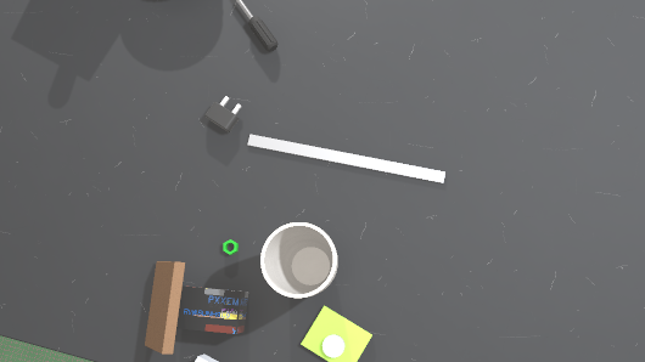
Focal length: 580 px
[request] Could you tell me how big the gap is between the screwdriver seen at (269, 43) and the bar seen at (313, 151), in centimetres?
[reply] 13.1 centimeters
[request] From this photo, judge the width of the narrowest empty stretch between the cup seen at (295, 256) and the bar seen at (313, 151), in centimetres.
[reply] 12.3 centimeters
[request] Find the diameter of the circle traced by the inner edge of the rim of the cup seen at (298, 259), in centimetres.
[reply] 8.3 centimeters
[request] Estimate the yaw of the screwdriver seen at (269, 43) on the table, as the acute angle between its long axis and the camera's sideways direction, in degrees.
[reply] 56°
